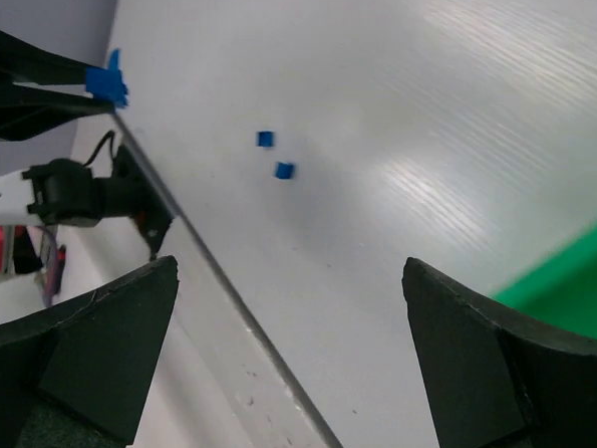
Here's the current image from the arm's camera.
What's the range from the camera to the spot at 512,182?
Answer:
25.8 centimeters
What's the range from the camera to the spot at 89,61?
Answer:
72.4 centimeters
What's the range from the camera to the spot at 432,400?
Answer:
11.5 centimeters
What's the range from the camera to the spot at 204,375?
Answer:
55.2 centimeters
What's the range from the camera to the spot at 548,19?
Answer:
23.6 centimeters
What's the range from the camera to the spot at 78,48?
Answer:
69.9 centimeters
